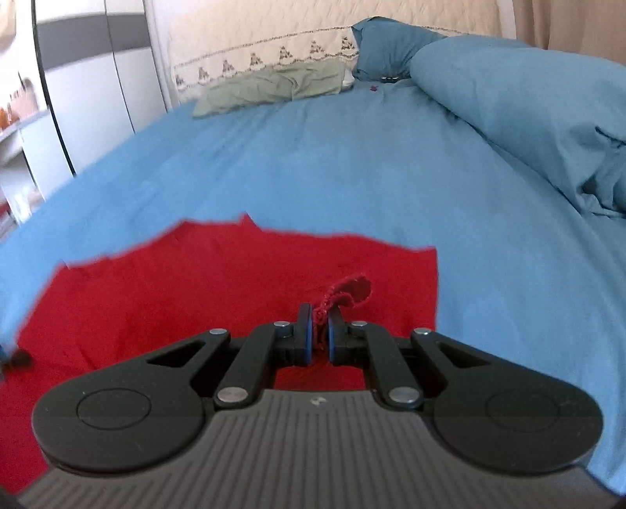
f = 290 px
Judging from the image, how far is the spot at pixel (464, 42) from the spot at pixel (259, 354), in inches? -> My estimate is 35 in.
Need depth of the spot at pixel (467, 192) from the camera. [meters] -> The spot at pixel (467, 192) sits about 0.31 m away.
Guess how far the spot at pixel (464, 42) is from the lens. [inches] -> Looks like 23 in.
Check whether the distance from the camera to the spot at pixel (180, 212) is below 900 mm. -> yes
